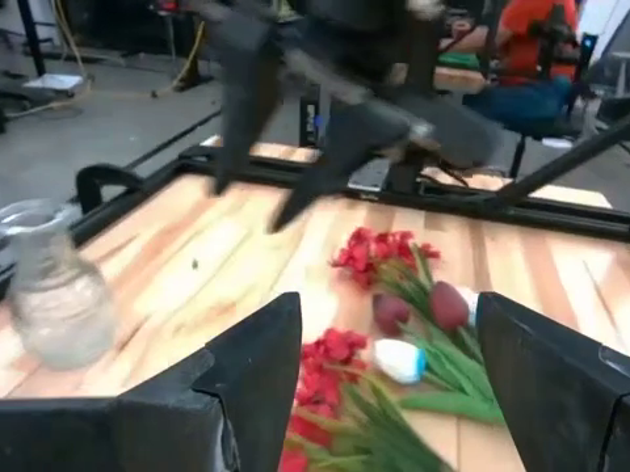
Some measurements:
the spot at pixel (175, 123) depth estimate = 345 centimeters
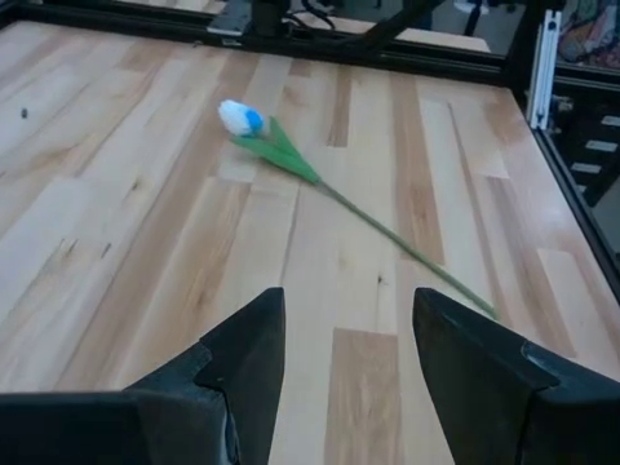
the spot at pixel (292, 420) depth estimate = 25 centimeters
